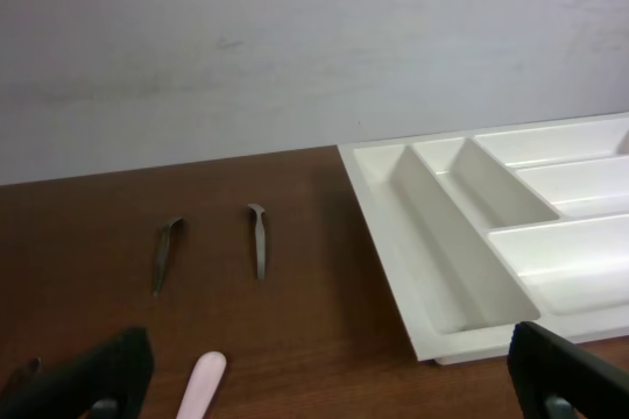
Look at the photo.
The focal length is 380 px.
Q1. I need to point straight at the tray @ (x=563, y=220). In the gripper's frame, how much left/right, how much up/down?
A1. right by 0.203 meters; down by 0.082 meters

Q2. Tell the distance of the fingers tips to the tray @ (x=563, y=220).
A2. 0.314 meters

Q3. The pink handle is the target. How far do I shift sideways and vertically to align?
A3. left by 0.090 meters; down by 0.152 meters

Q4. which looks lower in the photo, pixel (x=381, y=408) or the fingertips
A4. pixel (x=381, y=408)

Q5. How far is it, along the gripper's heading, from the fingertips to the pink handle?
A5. 0.130 meters

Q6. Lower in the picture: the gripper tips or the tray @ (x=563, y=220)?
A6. the gripper tips

